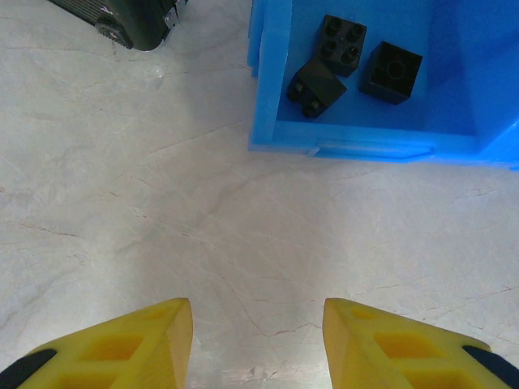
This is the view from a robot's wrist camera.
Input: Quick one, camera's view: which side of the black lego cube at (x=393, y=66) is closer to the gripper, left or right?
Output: Left.
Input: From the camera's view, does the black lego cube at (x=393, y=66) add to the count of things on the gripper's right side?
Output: Yes.
